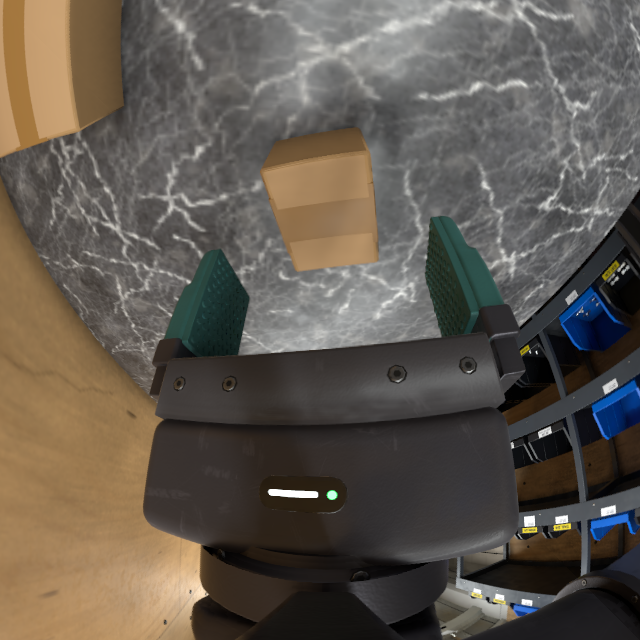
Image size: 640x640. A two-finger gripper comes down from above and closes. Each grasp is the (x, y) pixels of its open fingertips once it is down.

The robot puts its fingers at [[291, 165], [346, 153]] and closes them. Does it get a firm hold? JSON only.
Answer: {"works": false, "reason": "too_narrow"}

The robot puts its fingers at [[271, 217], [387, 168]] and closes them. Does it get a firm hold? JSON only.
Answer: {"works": true}

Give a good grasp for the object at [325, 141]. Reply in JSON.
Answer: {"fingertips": [[268, 204], [387, 187]]}

